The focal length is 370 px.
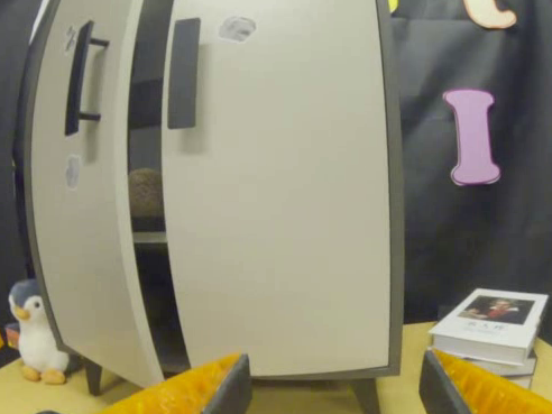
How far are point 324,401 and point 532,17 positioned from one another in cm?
129.4

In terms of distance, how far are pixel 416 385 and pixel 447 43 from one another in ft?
3.13

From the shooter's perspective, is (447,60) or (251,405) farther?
(447,60)

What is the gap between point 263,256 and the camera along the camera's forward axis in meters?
0.39

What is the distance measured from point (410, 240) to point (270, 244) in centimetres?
60.8

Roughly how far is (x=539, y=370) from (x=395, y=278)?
0.38 metres

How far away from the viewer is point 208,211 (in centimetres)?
38.1

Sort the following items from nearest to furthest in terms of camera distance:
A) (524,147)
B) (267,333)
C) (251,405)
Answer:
(267,333) → (251,405) → (524,147)

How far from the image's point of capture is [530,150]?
0.81m

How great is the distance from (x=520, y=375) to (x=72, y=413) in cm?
72.4

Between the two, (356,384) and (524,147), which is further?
(524,147)

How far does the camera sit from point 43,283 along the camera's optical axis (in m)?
0.45

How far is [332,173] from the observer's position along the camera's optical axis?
0.38 metres

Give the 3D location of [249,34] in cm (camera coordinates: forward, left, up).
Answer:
(36.4, 3.7, 22.1)

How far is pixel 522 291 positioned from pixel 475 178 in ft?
1.34

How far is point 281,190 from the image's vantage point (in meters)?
0.38

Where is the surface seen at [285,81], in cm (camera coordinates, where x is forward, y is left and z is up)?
(37.2, -0.7, 15.6)

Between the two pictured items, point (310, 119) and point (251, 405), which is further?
point (251, 405)

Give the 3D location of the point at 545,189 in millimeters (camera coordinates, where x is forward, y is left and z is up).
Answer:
(801, -751, 66)

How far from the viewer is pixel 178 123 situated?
34.1cm

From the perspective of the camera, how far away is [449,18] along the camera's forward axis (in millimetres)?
827

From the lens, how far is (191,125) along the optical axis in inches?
13.43

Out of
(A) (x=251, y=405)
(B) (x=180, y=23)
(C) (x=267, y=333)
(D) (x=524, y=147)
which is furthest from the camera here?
(D) (x=524, y=147)
